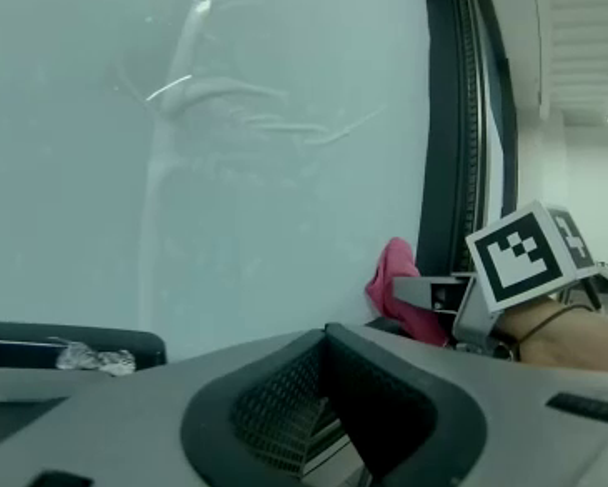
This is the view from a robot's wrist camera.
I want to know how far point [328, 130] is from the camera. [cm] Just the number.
21.8
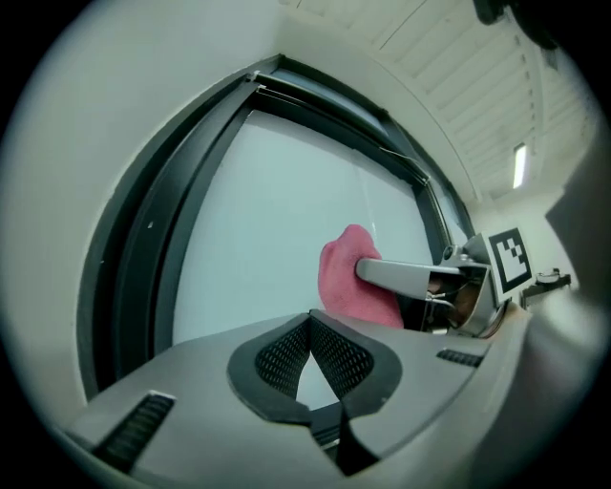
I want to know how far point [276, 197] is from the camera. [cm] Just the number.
27.2
